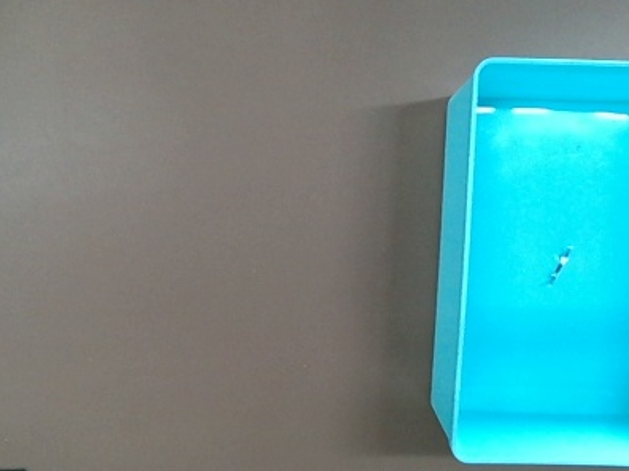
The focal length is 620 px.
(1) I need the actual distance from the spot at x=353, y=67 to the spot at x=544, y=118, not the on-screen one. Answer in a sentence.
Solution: The estimated distance from the spot at x=544, y=118 to the spot at x=353, y=67 is 7.2 inches.
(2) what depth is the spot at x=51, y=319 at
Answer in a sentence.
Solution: The range from the camera to the spot at x=51, y=319 is 22.4 inches.
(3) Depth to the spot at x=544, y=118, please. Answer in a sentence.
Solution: The camera's distance to the spot at x=544, y=118 comes out to 23.5 inches.
